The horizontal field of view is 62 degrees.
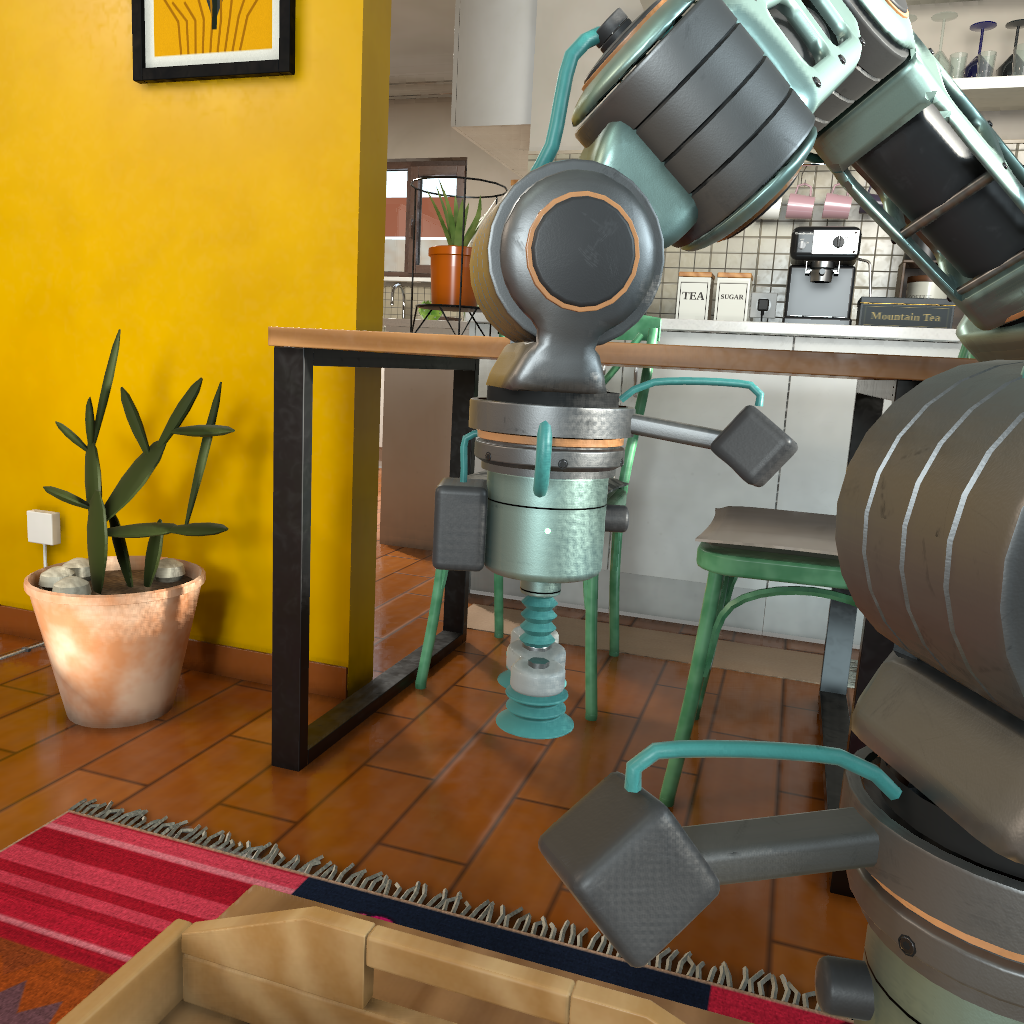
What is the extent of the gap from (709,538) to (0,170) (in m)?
1.842

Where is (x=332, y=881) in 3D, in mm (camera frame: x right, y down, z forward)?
(-261, 538, 1237)

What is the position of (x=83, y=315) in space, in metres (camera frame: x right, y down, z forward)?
(-1.001, -0.459, 1.985)

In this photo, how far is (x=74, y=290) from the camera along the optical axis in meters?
1.983

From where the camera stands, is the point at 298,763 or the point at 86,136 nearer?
the point at 298,763

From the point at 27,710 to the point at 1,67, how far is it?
145.7 centimetres

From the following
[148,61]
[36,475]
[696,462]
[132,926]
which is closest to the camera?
[132,926]

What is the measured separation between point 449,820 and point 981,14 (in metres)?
2.772

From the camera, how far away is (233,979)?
0.388 m

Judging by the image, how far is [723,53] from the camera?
31.2cm

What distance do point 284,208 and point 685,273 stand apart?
4.497 feet

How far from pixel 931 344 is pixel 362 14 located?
1.600 m

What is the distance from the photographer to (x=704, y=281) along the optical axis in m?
2.671

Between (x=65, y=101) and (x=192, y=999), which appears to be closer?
(x=192, y=999)

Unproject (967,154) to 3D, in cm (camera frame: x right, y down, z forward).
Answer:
(30.1, -23.6, 56.2)

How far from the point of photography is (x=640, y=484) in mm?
2535

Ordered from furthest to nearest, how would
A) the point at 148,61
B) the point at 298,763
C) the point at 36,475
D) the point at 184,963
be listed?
the point at 36,475 → the point at 148,61 → the point at 298,763 → the point at 184,963

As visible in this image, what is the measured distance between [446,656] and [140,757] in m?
0.823

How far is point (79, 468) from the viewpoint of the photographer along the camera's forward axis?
6.744 ft

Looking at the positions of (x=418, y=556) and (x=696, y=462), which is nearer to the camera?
(x=696, y=462)

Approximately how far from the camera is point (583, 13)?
292.6cm

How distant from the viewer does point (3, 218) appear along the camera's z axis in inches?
79.45

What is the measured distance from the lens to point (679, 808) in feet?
4.950
